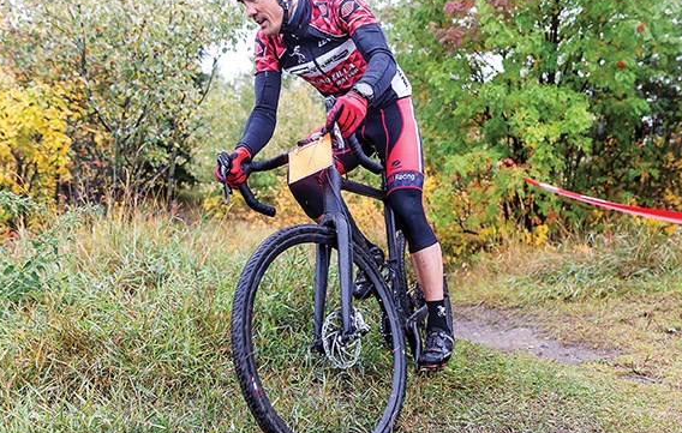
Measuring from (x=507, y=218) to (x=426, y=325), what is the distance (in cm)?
422

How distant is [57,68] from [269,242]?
260 inches

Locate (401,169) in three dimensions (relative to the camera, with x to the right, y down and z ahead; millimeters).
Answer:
(272, -209, 2387)

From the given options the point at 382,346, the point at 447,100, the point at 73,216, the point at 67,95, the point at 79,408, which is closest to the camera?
the point at 79,408

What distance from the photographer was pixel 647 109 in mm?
5426

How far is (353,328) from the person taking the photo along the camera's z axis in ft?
6.80

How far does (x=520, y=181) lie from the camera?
551cm

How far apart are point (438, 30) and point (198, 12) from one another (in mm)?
3680

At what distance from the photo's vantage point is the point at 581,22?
5.47 metres

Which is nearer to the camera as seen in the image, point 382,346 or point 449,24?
point 382,346

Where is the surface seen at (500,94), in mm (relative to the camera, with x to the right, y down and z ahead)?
(1633, -1256, 5430)

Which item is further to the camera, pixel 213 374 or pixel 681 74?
pixel 681 74

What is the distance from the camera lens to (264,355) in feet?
7.96

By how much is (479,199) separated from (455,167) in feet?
2.23

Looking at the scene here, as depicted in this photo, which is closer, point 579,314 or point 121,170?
point 579,314

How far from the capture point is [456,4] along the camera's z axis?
5639mm

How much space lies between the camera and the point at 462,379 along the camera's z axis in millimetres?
2579

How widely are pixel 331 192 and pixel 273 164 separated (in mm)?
256

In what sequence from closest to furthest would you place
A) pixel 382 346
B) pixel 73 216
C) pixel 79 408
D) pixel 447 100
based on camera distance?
pixel 79 408 < pixel 382 346 < pixel 73 216 < pixel 447 100

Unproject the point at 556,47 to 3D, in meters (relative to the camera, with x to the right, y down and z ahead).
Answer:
(2.32, -1.82, 5.66)

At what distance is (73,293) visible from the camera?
2734 mm

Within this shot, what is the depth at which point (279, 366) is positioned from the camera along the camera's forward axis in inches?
94.9

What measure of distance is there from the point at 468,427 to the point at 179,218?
8.38 feet
